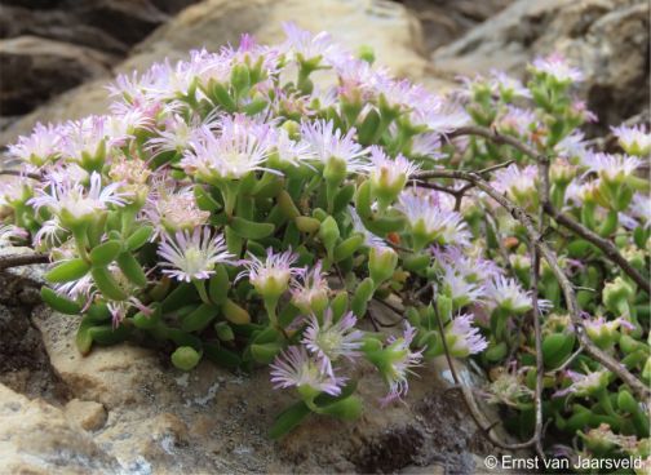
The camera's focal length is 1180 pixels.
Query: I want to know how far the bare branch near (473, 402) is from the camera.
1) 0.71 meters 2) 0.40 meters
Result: 2
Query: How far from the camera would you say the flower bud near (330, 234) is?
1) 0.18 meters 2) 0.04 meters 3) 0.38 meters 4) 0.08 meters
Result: 3
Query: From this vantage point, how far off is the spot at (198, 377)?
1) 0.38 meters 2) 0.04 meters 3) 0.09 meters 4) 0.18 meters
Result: 1
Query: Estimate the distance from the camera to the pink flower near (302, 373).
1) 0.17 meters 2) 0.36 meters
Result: 2
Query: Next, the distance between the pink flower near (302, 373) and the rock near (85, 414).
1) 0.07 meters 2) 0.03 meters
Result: 1
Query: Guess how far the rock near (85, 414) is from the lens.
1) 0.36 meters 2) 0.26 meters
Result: 1
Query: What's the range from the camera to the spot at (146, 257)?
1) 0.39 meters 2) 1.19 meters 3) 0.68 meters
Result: 1
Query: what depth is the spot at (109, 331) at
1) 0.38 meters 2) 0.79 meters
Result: 1
